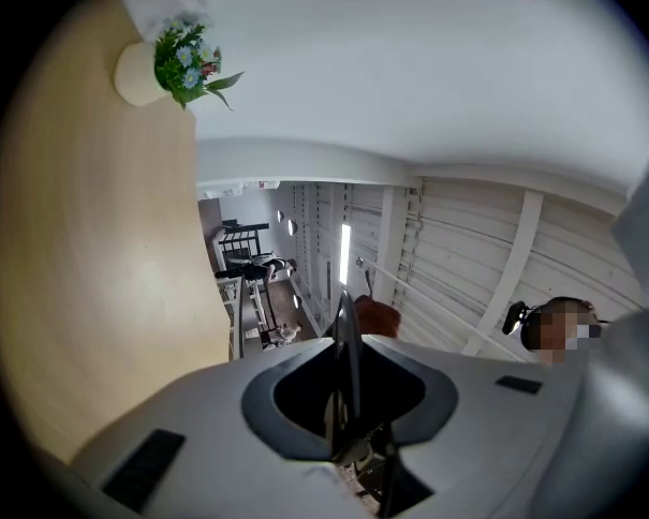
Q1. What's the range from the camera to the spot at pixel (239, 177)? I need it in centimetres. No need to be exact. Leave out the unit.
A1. 103

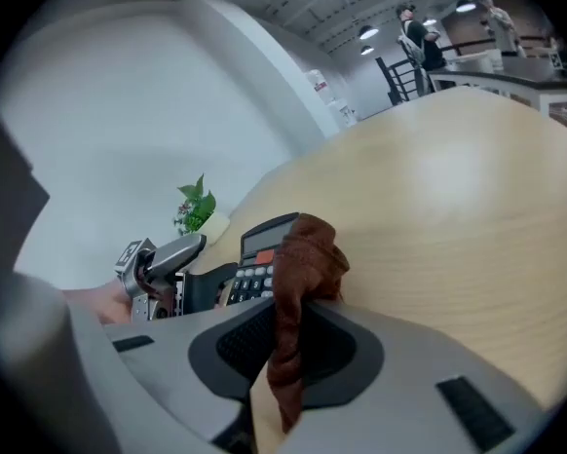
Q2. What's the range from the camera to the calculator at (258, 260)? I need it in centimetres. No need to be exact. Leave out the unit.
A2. 17

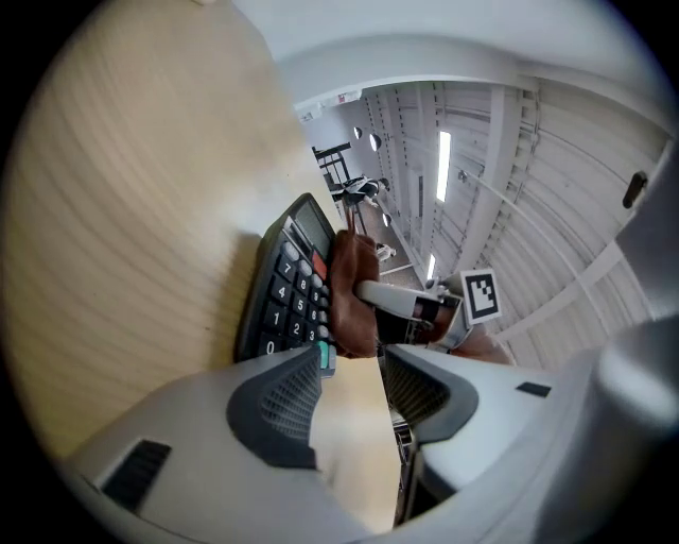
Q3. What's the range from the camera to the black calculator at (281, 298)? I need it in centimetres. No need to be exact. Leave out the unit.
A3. 11

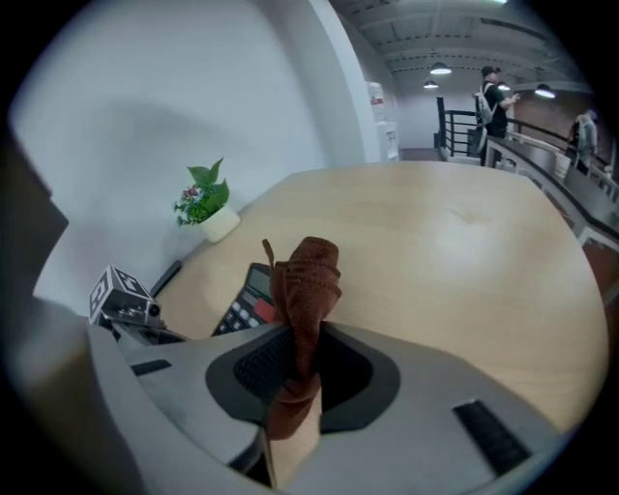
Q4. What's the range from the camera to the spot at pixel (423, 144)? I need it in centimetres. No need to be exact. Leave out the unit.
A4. 296

